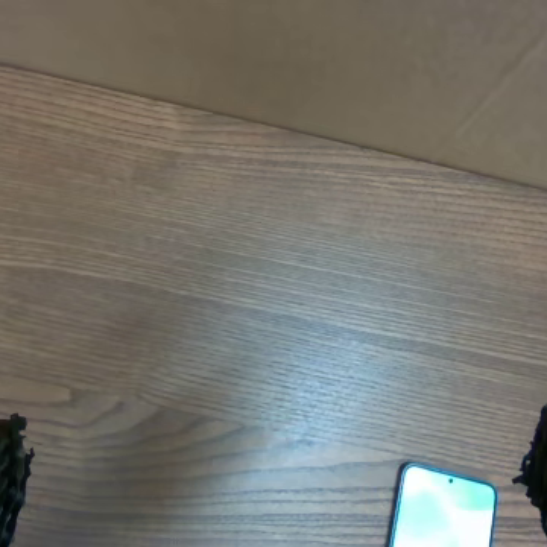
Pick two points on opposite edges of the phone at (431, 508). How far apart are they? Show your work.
True span ≈ 7.6 cm
Edge pixels: (395, 503), (493, 517)
Apparent span = √((493 - 395)² + (517 - 503)²) = 99 px
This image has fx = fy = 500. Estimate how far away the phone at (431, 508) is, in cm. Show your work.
Depth = focal length · true span / apparent span = 500 · 7.6 / 99 = 38.4 cm
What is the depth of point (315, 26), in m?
0.327
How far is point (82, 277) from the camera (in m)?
0.393
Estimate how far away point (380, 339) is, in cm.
40.5
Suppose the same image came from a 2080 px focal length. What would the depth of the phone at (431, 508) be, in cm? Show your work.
Depth = focal length · true span / apparent span = 2080 · 7.6 / 99 = 159.7 cm
